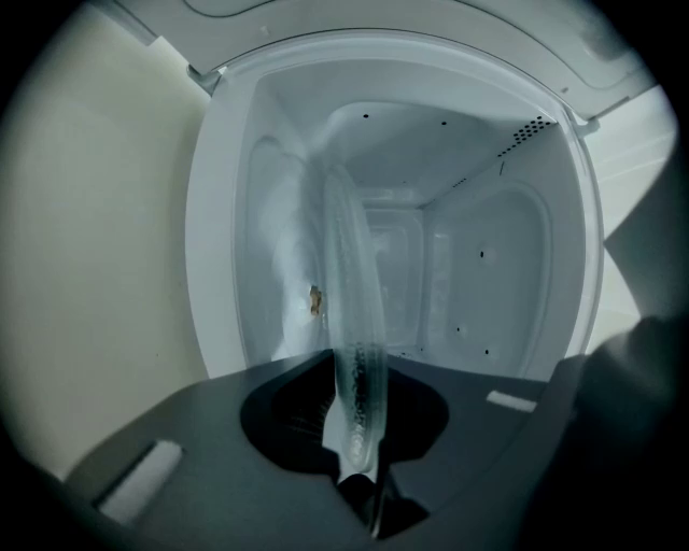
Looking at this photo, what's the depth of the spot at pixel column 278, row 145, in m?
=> Depth: 0.076 meters.
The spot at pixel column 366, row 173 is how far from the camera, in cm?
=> About 18.5 centimeters from the camera.
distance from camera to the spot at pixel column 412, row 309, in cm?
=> Approximately 29.4 centimeters.
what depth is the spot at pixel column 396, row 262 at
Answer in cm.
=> Approximately 29.1 centimeters.
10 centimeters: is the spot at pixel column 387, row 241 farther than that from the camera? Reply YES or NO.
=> YES
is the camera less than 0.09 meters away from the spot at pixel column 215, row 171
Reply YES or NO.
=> YES
